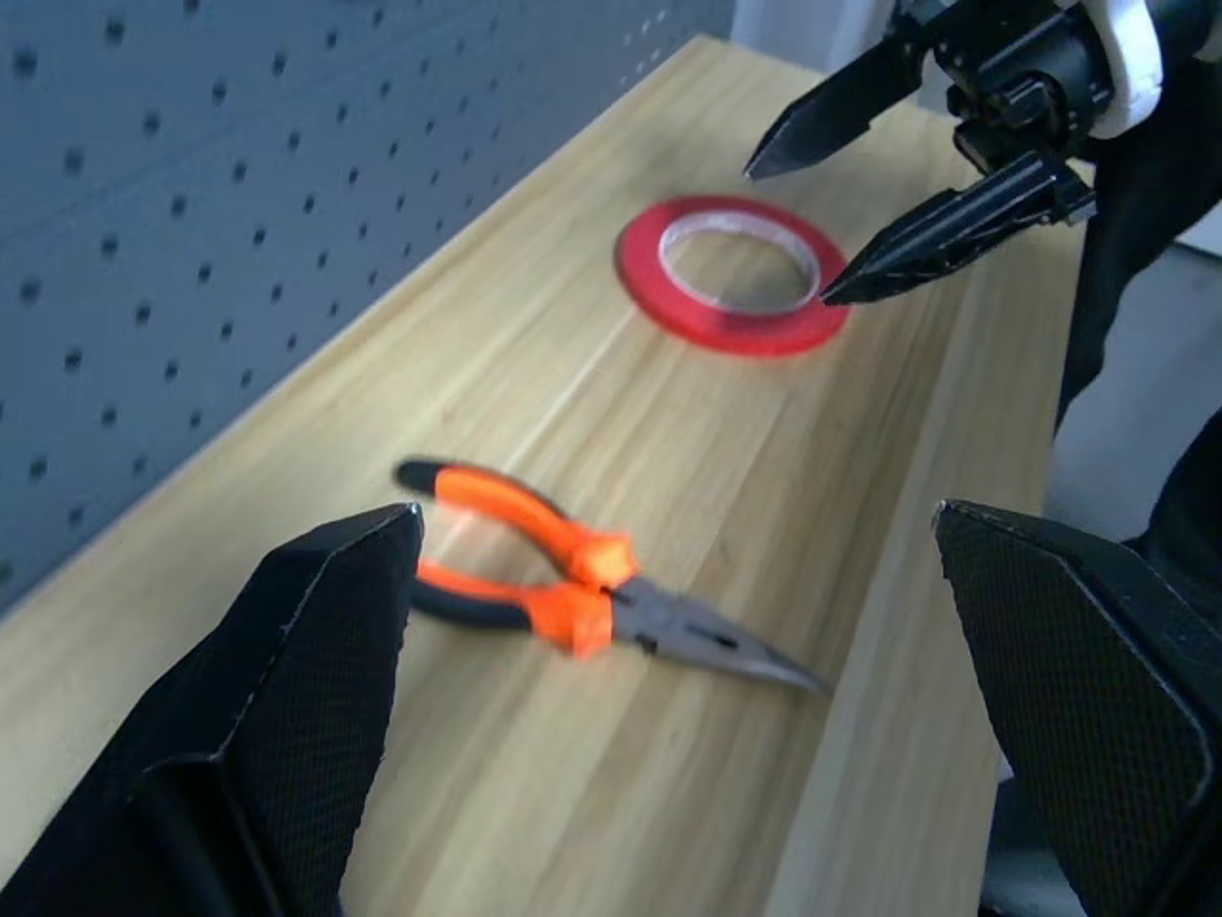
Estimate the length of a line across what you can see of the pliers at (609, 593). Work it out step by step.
True size ≈ 4.1 cm
Edge pixels: (593, 655), (625, 535)
Size in pixels = √((625 - 593)² + (655 - 535)²) = 124 px
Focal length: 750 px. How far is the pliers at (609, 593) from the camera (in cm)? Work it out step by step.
Distance from the camera = focal length · true size / size in pixels = 750 · 4.1 / 124 = 24.8 cm
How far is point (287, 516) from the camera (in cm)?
26.2
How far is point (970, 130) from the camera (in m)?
0.248
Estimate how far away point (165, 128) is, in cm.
21.1
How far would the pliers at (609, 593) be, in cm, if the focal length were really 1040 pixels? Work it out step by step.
Distance from the camera = focal length · true size / size in pixels = 1040 · 4.1 / 124 = 34.4 cm
